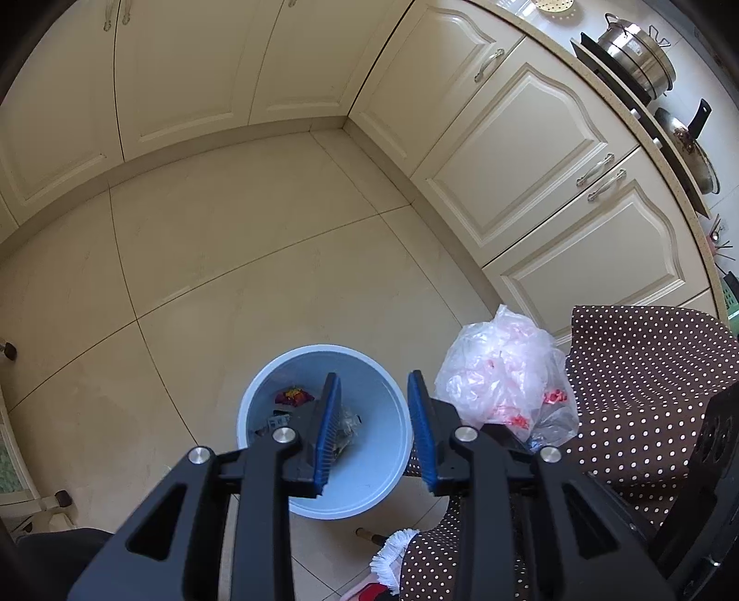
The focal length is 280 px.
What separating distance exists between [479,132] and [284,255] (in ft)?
2.155

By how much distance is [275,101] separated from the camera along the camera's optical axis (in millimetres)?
703

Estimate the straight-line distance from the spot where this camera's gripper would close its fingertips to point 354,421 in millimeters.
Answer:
421

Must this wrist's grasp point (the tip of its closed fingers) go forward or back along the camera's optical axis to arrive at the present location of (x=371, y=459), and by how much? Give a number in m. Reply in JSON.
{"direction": "forward", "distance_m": 0.305}

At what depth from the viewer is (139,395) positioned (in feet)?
1.410

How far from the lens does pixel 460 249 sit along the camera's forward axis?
93.7cm

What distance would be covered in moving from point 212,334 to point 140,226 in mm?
386

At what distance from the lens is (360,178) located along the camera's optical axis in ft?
3.150

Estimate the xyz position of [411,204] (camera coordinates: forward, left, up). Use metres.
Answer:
(1.005, -0.146, 0.392)

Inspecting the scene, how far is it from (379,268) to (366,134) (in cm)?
58.1

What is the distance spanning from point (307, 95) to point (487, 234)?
77.2cm

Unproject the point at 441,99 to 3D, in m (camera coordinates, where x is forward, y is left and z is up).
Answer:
(0.684, -0.215, 0.647)

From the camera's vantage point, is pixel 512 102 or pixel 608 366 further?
pixel 512 102

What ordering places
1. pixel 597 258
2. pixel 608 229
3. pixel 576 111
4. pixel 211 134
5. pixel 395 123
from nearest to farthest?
pixel 576 111 < pixel 608 229 < pixel 597 258 < pixel 211 134 < pixel 395 123

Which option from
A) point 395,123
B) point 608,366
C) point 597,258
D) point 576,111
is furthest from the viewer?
point 395,123

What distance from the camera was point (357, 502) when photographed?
0.329 meters

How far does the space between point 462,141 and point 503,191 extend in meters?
0.197

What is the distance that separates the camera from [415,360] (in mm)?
756

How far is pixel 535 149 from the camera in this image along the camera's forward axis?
0.576 metres

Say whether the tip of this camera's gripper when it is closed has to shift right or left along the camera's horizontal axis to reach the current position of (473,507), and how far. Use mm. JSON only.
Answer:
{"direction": "right", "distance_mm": 24}

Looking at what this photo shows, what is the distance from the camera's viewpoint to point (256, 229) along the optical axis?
70.4 centimetres

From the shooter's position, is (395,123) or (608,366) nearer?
(608,366)

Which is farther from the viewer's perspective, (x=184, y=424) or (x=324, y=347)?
(x=184, y=424)

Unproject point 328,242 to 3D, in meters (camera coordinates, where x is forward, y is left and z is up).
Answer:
(0.789, 0.124, 0.191)

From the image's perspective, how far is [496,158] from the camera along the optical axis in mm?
674

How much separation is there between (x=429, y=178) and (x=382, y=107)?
32.9 centimetres

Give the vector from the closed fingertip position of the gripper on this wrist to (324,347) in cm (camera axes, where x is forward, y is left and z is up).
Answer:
(25.4, 6.6, -1.8)
